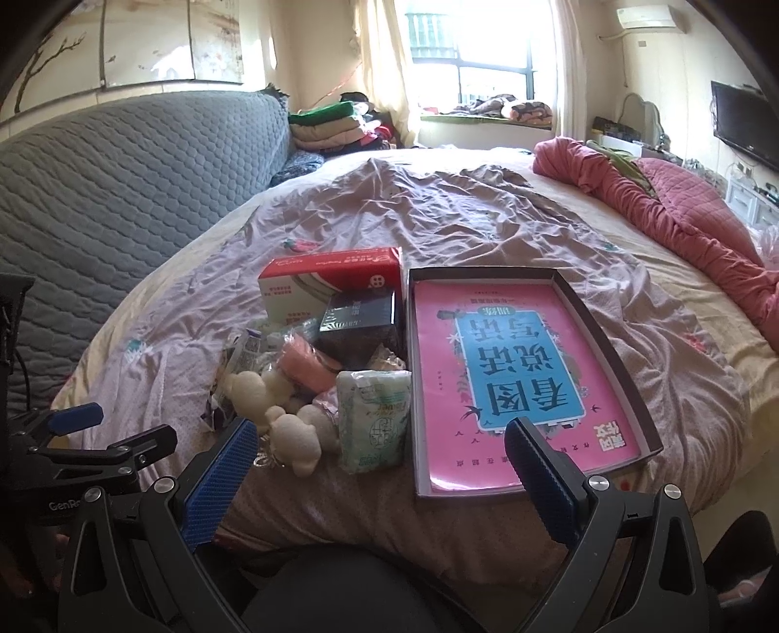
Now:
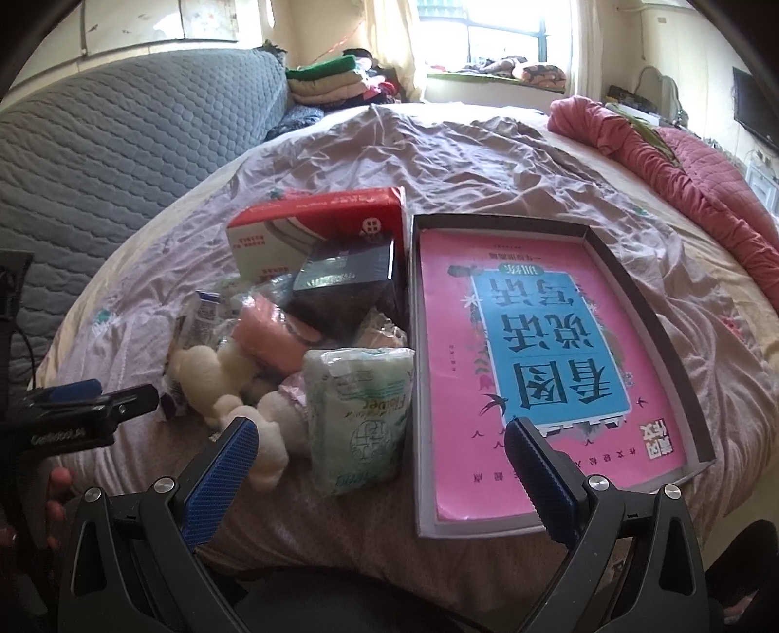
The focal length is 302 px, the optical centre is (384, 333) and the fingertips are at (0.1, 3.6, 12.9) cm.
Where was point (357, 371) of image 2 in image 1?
[374, 384]
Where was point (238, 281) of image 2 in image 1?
[269, 322]
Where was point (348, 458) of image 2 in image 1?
[368, 445]
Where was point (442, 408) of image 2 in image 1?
[432, 416]
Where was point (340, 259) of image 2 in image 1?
[354, 307]
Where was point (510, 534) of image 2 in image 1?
[483, 494]
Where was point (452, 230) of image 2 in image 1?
[440, 281]
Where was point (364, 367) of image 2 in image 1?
[378, 382]
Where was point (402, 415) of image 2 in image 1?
[404, 416]
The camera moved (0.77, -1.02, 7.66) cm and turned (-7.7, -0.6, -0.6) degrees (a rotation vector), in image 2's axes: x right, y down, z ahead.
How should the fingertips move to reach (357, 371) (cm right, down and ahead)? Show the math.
Match in image 1: (374, 384)
Lens distortion: small
Corrected for the turn = (374, 384) rotated by (7.7, 0.6, 0.6) degrees = (377, 343)
Disparity in y = 343 − 371 = -28 px
Pixels from centre = 343 − 333 = 10 px
Depth = (focal length × move down − pixels from centre × move ahead) ÷ disparity = (302 × (-1.02) − 10 × 7.66) ÷ (-28) = (-308.04 − 76.6) ÷ (-28) = -384.64 ÷ (-28) = 13.7 cm
Right of the camera = (x − centre x) × depth ÷ focal length = (357 − 384) × 13.7 ÷ 302 = -1.2 cm
Down from the camera = (y − centre y) × depth ÷ focal length = (371 − 333) × 13.7 ÷ 302 = 1.7 cm
Offset = (right, down, depth) − fingertips = (-1.2, 1.7, 13.7) − (0.1, 3.6, 12.9) = (-1.3, -1.9, 0.8) cm
Between the fingers? maybe
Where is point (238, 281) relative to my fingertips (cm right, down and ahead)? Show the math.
Match in image 1: (269, 322)
Lens distortion: too large to triangulate
Depth by eye ≈ 30.3 cm
Right of the camera ≈ -16.1 cm
Down from the camera ≈ -5.8 cm
Offset = (right, down, depth) − fingertips = (-16.1, -5.8, 30.3) − (0.1, 3.6, 12.9) = (-16.2, -9.4, 17.4) cm
Between the fingers? no
